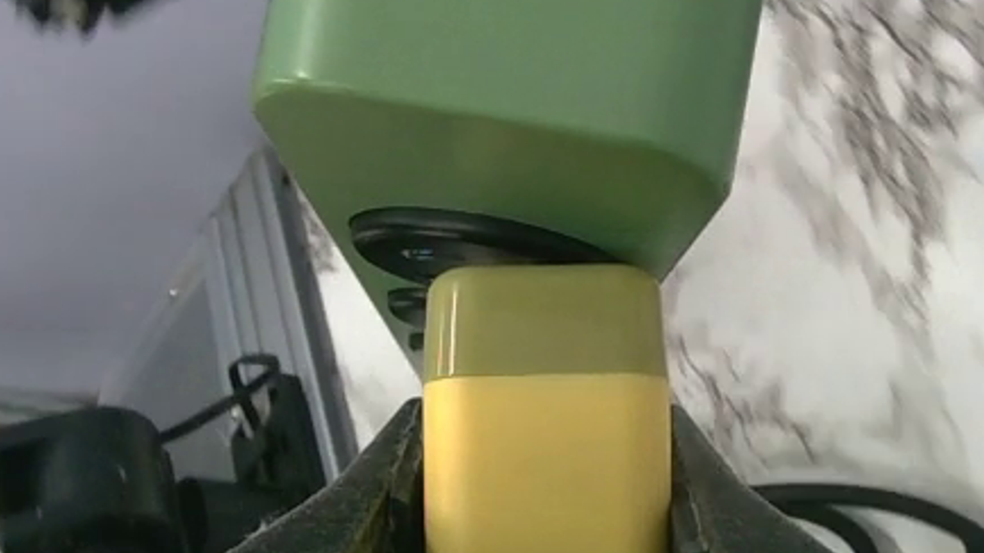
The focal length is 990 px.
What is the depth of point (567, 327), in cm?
11.7
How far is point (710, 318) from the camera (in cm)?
36.6
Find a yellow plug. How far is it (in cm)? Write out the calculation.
Pixel: (543, 400)
Edges: (424, 480), (668, 476)
Size in the image = sqrt((668 - 424)**2 + (480 - 476)**2) = 244 px
True size ~ 2.8 cm
Depth = focal length * true size / size in the image = 990 * 2.8 / 244 = 11.4 cm
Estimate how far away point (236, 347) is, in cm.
63.6
